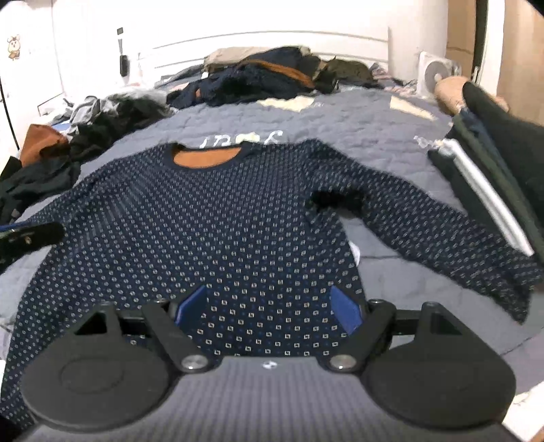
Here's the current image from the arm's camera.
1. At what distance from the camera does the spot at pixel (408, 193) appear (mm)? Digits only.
356
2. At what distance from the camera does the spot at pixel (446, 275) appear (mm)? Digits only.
252
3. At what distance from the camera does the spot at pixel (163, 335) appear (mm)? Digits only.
68
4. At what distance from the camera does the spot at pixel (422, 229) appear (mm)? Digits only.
299
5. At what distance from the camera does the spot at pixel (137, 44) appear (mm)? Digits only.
1408
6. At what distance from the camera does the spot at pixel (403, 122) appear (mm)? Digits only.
686
